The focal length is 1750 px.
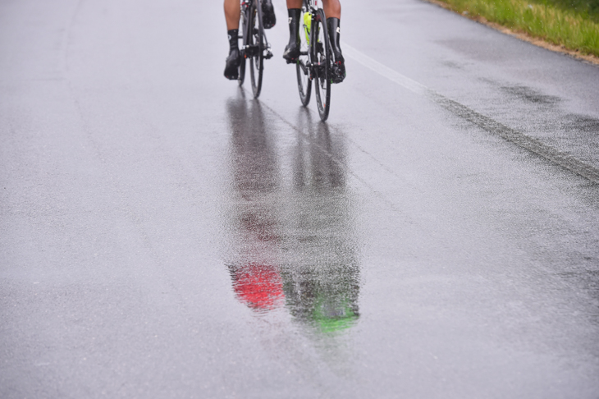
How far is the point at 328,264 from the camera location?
412 inches

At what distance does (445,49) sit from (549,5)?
312 inches

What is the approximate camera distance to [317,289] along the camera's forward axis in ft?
32.0

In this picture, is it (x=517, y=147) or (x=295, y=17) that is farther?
(x=295, y=17)

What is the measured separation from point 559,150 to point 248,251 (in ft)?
16.3

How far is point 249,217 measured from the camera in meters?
12.4

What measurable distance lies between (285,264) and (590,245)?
193 cm

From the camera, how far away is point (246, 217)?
1239cm

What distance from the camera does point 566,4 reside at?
35406 mm

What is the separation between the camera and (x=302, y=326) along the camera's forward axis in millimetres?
8828

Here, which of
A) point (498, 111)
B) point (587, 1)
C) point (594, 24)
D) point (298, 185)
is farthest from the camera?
point (587, 1)

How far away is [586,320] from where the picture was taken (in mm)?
8781

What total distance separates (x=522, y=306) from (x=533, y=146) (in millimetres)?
6536

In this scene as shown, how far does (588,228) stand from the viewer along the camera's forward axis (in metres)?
11.5

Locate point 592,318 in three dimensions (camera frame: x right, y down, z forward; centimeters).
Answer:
(147, 60, 884)

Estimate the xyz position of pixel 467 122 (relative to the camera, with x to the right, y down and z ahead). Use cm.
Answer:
(166, -76, 1739)

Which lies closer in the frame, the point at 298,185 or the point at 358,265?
the point at 358,265

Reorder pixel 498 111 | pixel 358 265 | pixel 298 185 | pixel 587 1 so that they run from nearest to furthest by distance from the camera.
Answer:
pixel 358 265 < pixel 298 185 < pixel 498 111 < pixel 587 1

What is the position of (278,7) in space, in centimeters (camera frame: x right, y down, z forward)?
(-42, -382, 3497)

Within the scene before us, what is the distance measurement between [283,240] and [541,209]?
202 centimetres

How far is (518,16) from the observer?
30.0 m

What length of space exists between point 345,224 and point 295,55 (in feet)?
22.1

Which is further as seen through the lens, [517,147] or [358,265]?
[517,147]
